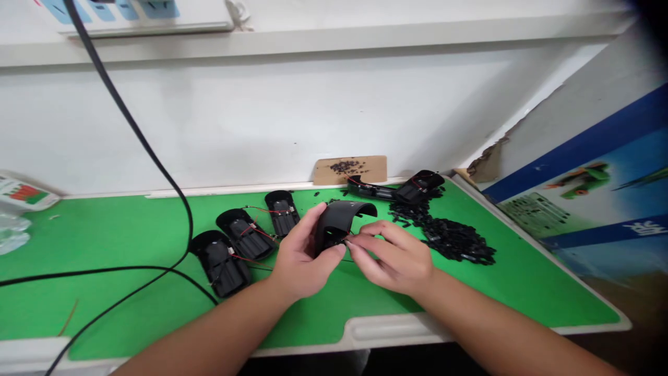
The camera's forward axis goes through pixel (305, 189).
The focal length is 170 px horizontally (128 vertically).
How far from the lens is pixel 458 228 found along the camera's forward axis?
1.064 feet

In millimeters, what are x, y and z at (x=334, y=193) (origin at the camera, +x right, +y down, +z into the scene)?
(73, 12, 418)

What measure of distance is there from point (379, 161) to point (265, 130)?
10.68 inches

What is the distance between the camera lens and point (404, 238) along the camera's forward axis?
182 millimetres

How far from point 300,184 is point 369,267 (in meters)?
0.306

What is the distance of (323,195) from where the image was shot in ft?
1.369

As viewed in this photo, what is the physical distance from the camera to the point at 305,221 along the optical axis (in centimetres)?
19.0

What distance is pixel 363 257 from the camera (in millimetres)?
194

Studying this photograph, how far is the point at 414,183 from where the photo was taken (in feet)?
1.305

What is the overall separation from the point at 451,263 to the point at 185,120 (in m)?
0.562

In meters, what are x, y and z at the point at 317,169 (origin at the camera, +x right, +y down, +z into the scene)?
(0.031, -0.067, 0.411)

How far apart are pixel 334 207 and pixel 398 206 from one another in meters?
0.264

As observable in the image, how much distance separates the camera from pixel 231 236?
0.312 meters

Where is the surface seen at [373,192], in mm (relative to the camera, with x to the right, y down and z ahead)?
(168, 7, 413)

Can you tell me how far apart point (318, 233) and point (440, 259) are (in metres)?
0.253

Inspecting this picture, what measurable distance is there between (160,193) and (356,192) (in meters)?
0.502

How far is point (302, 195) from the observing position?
0.422 m

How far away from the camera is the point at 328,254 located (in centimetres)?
18.6
